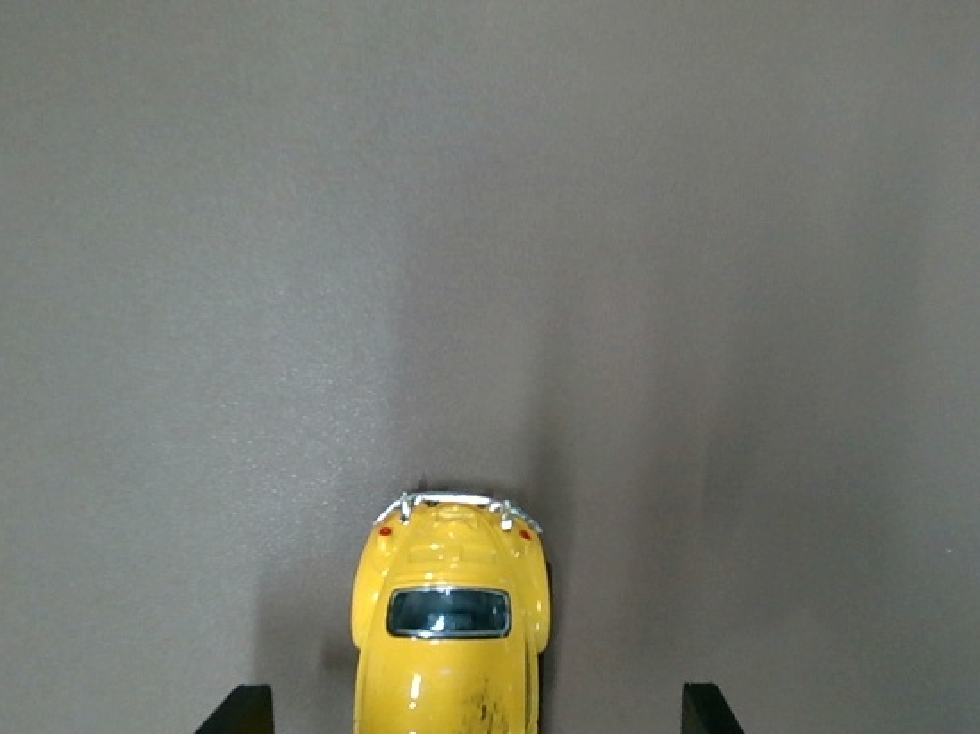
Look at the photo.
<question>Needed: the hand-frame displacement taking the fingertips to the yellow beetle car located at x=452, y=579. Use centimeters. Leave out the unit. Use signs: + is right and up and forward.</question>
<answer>(-0.4, +3.5, -1.9)</answer>
